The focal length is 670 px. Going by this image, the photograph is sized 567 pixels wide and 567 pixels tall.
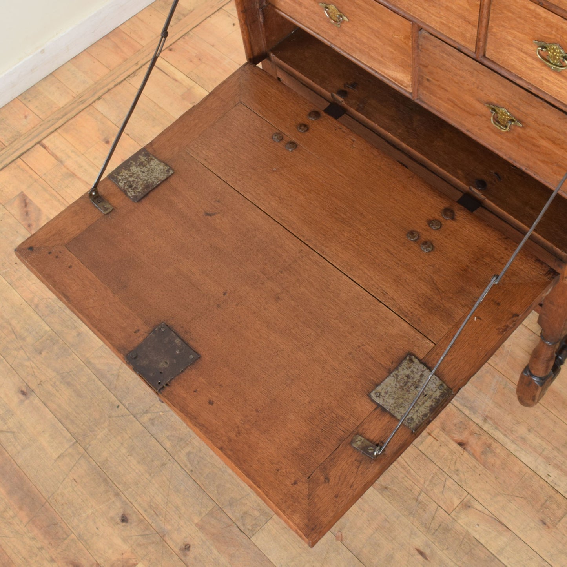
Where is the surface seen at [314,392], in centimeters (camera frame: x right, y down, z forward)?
(6, 20, 125)

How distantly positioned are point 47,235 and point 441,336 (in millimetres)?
861

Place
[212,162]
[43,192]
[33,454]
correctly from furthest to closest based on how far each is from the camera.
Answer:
[43,192] → [33,454] → [212,162]

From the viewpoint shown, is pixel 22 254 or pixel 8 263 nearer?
pixel 22 254

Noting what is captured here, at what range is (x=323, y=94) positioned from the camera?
1.66 m

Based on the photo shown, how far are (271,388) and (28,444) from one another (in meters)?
1.15

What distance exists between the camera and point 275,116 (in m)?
1.56

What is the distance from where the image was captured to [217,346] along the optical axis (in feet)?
4.33

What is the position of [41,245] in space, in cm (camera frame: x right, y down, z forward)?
(-52, -8, 145)

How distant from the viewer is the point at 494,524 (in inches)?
71.4

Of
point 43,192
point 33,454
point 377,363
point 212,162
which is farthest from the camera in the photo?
point 43,192

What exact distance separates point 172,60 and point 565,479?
204 cm

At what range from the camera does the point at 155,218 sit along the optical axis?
1.47 metres

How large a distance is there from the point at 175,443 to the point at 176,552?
31cm

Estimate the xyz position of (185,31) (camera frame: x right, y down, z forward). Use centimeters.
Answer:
(-40, -102, 274)

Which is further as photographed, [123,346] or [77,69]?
[77,69]

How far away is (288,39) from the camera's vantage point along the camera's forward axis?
173cm

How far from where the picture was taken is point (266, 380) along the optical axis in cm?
127

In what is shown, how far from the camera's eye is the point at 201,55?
8.76 feet

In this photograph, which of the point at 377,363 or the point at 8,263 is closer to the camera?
the point at 377,363

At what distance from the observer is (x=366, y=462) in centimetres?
118

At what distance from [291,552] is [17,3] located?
7.24 ft

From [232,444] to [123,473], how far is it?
3.00 ft
